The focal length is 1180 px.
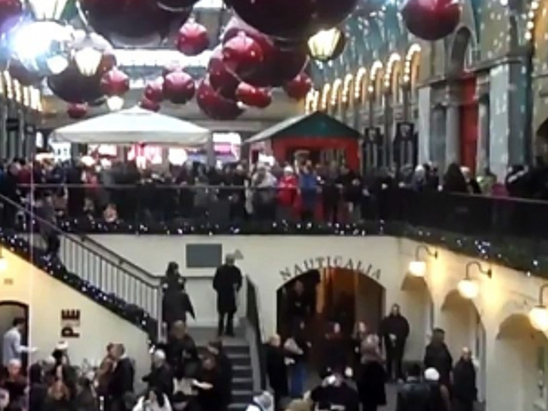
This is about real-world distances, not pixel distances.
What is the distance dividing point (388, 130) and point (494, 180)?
20.4 metres

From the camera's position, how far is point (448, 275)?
21.6 metres

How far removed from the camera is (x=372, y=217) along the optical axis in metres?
25.1

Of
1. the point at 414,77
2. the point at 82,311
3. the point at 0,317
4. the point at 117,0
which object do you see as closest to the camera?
the point at 117,0

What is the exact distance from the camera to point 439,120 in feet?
115

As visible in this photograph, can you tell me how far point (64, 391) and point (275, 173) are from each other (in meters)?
13.6

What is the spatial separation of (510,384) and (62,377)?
8299mm

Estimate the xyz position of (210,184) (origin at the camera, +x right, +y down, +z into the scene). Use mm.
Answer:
(-1468, -482, 27199)

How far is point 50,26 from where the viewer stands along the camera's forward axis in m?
14.8

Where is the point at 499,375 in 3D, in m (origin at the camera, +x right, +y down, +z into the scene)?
(3.60, 2.72, 19.35)

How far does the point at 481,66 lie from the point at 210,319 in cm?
998

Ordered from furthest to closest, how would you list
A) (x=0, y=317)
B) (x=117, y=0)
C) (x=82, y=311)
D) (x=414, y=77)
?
1. (x=414, y=77)
2. (x=0, y=317)
3. (x=82, y=311)
4. (x=117, y=0)

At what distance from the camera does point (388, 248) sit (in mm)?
24937

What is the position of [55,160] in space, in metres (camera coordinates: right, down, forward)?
(-5.93, -1.21, 31.83)

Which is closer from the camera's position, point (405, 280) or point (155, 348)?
point (155, 348)

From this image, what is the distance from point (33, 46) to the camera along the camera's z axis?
18849 mm

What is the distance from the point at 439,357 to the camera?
17.9 metres

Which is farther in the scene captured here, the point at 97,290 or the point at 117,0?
the point at 97,290

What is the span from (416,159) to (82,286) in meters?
19.1

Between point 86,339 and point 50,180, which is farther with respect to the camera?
point 50,180

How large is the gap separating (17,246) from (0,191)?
110 cm

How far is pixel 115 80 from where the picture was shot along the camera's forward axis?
2305 centimetres

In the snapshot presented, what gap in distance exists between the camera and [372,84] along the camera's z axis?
45189 mm
